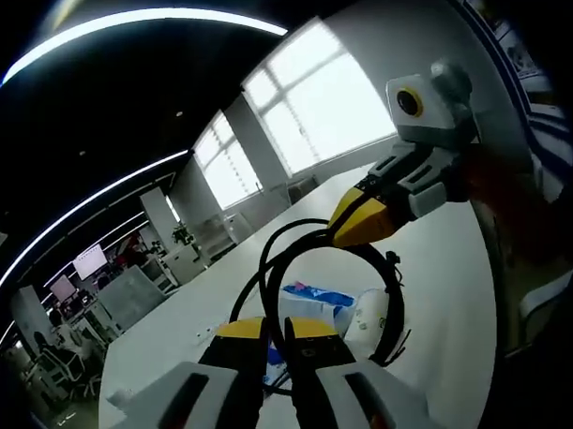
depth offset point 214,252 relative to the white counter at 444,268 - 243 cm
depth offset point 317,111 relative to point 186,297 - 154 cm
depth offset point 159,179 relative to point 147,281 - 384 cm
